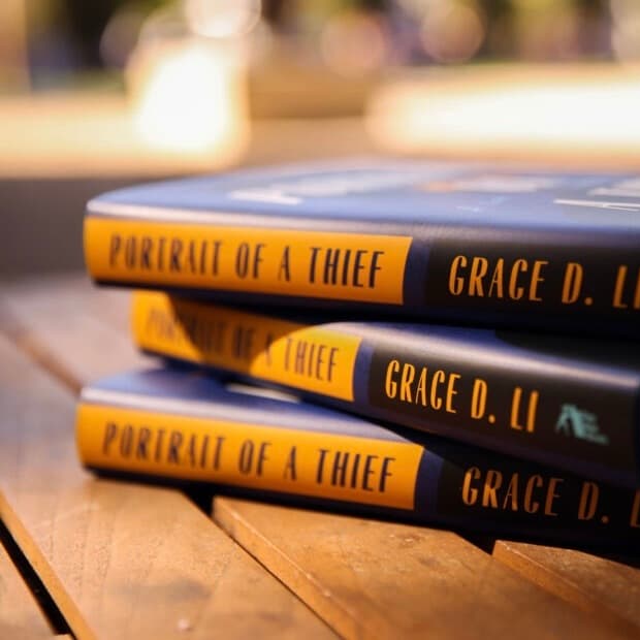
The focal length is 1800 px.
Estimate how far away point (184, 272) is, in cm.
61.4
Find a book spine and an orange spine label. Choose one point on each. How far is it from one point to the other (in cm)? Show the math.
Book spine: pixel (436, 485), depth ≈ 56.1 cm
Orange spine label: pixel (249, 454), depth ≈ 59.6 cm
Difference in the image plane ≈ 6.4 cm
Depth difference = 59.6 - 56.1 = 3.5 cm
Distance = √(difference in the image plane² + depth difference²) = √(6.4² + 3.5²) = 7.3 cm
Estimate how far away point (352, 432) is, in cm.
58.0
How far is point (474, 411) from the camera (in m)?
0.535
